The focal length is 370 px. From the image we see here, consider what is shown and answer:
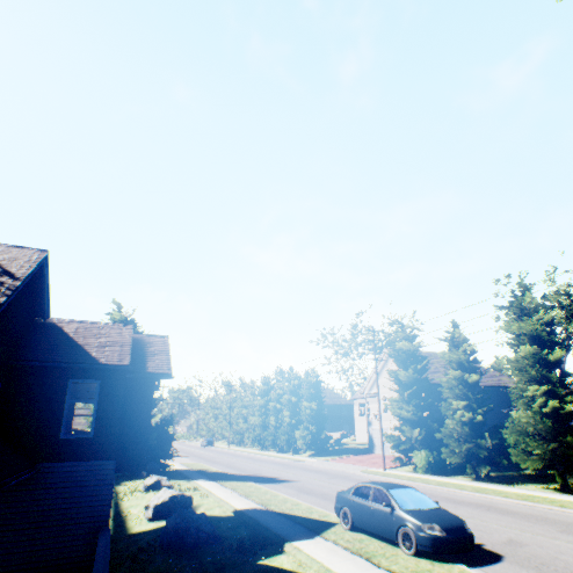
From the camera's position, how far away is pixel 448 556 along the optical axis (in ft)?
32.4

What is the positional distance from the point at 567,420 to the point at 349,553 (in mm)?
16469

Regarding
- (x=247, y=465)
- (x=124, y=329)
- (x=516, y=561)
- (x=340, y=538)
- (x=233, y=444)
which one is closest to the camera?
(x=516, y=561)

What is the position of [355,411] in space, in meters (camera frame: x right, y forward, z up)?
(10.18, 53.39, -18.71)

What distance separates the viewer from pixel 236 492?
2000 centimetres

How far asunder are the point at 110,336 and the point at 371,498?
482 inches

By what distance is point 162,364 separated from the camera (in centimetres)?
1548

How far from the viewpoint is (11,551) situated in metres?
11.3

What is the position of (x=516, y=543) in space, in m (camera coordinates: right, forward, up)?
(7.11, 10.79, -7.99)

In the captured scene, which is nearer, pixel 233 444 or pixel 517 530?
pixel 517 530

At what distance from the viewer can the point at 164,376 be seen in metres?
14.7

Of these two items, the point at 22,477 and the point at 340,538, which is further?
the point at 340,538

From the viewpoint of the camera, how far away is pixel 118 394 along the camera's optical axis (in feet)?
46.0

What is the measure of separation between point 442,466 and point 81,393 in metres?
24.5

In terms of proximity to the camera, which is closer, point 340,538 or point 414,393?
point 340,538

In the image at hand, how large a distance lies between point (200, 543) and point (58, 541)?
15.3 ft

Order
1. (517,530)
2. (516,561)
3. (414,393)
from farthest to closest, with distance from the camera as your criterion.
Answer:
1. (414,393)
2. (517,530)
3. (516,561)

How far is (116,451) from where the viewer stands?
43.7 ft

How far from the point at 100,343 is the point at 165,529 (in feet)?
24.8

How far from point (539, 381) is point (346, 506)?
1488 cm

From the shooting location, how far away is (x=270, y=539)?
11627 millimetres

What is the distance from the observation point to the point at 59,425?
1295 cm

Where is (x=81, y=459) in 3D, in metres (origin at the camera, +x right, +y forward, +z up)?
(-7.28, 12.83, -6.23)
